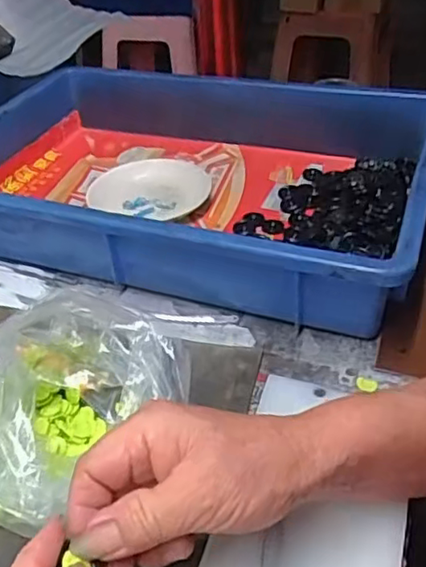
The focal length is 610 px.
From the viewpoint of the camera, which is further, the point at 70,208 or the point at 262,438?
the point at 70,208

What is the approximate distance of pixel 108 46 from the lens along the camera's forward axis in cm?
168.6

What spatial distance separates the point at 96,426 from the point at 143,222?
0.468 feet

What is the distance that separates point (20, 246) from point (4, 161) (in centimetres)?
15.7

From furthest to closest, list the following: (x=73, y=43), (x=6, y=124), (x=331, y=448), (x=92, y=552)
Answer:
(x=73, y=43)
(x=6, y=124)
(x=331, y=448)
(x=92, y=552)

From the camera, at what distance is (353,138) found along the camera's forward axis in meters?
0.65

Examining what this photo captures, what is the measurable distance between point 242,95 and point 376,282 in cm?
32.0

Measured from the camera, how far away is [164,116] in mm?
677

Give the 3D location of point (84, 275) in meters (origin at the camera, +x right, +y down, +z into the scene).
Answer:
(-0.108, -0.007, 0.506)

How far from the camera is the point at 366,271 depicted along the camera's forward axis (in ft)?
1.25

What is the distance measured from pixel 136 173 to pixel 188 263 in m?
0.19

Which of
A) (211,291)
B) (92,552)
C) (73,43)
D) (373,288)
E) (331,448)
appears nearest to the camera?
(92,552)

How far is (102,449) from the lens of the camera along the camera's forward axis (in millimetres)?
267

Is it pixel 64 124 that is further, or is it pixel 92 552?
pixel 64 124

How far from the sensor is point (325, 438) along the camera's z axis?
279 millimetres

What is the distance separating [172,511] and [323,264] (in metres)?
0.19

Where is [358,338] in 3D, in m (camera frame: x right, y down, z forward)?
(0.102, 0.038, 0.437)

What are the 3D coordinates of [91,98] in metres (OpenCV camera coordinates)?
(-0.139, -0.212, 0.680)

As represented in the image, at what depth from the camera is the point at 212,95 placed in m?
0.64

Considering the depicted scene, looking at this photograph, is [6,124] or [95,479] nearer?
[95,479]

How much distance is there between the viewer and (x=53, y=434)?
14.57 inches

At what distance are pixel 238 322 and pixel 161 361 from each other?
0.310 ft

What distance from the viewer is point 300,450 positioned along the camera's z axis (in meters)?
0.27
